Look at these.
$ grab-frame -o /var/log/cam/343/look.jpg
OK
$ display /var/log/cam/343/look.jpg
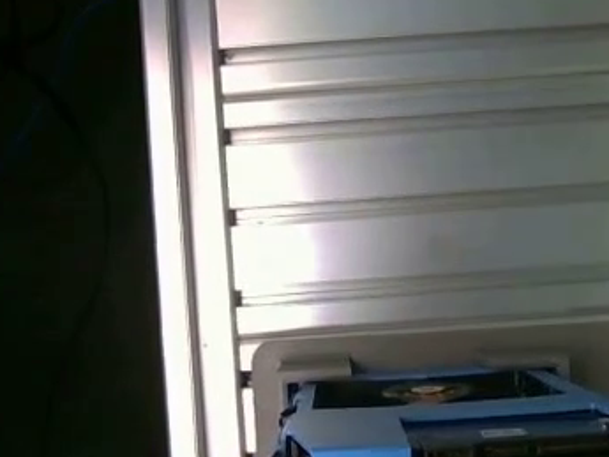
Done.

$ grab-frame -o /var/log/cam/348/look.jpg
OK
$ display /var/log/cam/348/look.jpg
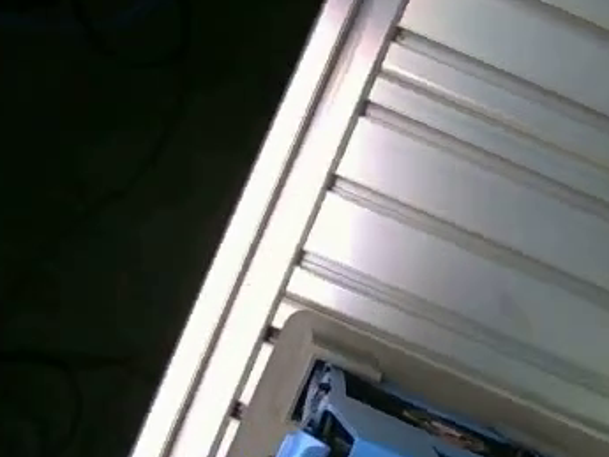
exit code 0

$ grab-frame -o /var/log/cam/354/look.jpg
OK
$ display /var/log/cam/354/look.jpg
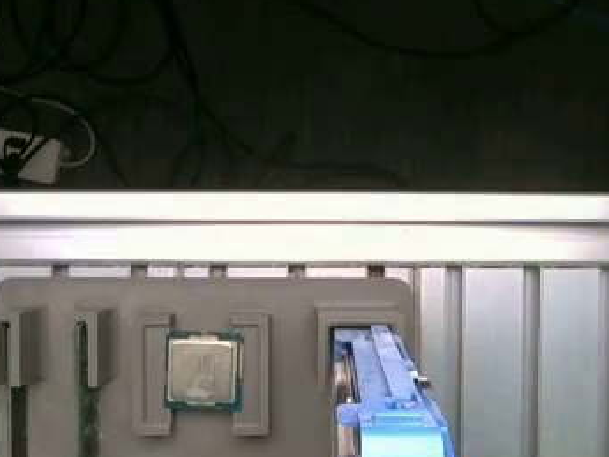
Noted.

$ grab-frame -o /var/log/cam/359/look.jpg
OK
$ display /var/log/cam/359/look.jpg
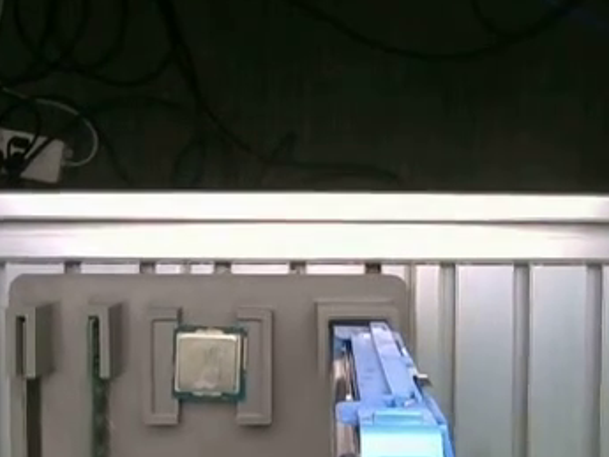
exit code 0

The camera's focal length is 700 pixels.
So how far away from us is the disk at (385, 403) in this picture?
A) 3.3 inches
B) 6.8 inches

B)

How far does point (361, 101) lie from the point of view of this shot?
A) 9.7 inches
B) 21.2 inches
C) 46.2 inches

C)

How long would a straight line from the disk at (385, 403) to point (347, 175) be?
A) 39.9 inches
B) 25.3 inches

A)

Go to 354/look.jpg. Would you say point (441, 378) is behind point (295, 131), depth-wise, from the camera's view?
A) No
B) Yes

A)

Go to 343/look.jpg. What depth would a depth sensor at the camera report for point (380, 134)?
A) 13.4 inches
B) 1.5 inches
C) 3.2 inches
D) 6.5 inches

A)

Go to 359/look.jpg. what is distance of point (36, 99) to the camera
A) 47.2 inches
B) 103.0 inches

A)

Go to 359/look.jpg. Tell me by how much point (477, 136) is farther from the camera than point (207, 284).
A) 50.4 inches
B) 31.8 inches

B)

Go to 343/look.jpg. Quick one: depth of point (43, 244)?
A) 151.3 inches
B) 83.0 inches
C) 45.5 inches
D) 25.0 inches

C)

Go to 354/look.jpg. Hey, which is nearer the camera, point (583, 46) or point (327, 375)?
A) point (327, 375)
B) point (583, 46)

A)

